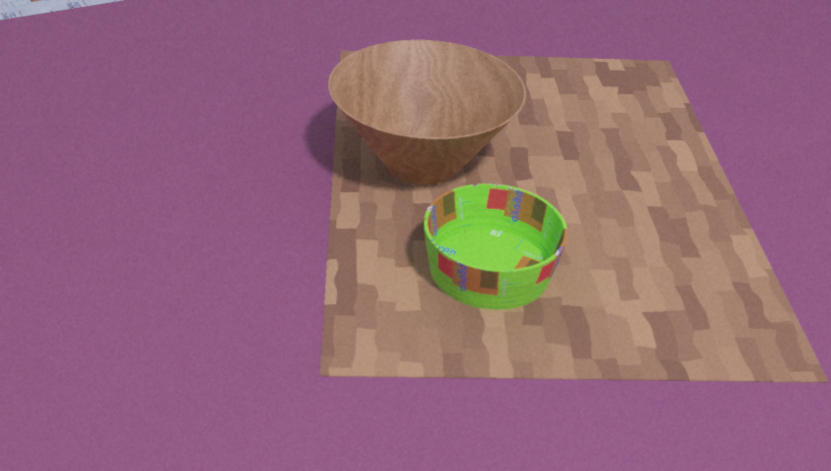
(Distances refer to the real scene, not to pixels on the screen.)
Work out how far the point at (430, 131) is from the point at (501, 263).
4.5in

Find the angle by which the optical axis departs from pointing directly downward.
52°

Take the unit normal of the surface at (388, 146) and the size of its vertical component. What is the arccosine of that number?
57°

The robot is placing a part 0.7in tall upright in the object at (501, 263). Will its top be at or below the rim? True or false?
True

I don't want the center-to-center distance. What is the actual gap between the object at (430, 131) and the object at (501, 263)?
0.8in

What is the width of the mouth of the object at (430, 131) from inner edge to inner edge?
3.9in

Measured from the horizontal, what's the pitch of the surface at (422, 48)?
58°

